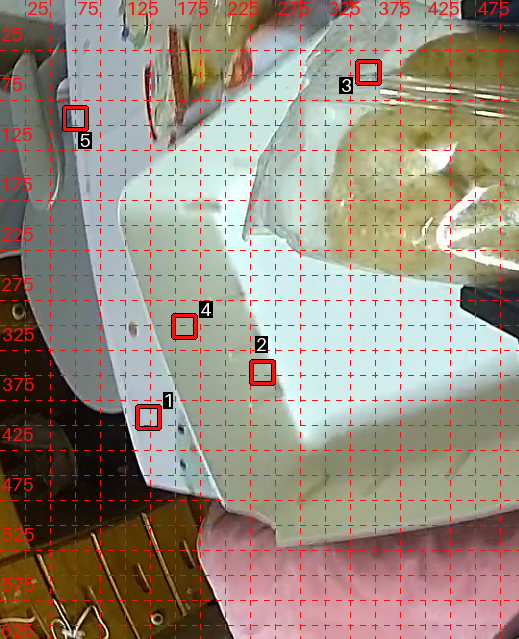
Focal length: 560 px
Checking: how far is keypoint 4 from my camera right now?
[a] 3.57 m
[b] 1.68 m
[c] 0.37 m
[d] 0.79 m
c
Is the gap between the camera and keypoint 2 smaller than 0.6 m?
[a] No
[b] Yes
b
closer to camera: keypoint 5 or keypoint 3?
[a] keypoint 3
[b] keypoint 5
a
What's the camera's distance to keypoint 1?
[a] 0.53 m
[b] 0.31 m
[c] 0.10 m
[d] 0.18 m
a
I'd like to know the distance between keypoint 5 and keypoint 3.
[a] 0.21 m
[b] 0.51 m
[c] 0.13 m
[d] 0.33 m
b
